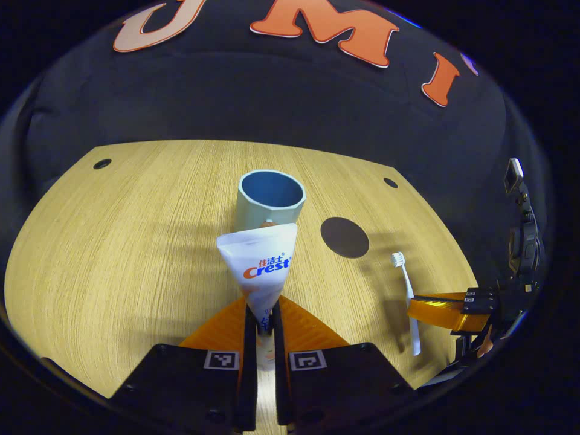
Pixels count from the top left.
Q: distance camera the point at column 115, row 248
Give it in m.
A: approximately 0.166 metres
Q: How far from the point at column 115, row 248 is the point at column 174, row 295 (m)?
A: approximately 0.116 metres
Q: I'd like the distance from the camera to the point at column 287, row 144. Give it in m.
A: approximately 0.520 metres
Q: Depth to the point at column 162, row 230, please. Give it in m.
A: approximately 0.209 metres
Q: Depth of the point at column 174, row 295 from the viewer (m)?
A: approximately 0.156 metres
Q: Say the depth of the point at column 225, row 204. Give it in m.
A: approximately 0.277 metres
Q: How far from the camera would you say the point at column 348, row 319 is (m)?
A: approximately 0.186 metres
